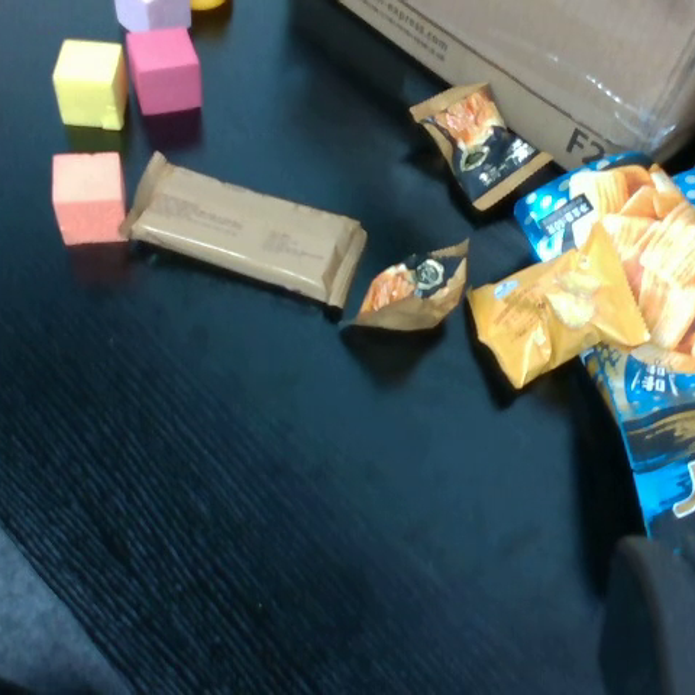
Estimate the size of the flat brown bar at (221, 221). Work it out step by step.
Real span ≈ 13.4 cm
Edge pixels: (136, 193), (356, 267)
Apparent span = √((356 - 136)² + (267 - 193)²) = 232 px
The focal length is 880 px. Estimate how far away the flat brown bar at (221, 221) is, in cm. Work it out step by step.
Depth = focal length · real span / apparent span = 880 · 13.4 / 232 = 50.8 cm
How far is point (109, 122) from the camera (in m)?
0.550
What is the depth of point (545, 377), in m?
0.485
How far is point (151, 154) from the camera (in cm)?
54.5
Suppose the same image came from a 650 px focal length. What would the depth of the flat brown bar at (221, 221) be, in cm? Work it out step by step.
Depth = focal length · real span / apparent span = 650 · 13.4 / 232 = 37.5 cm
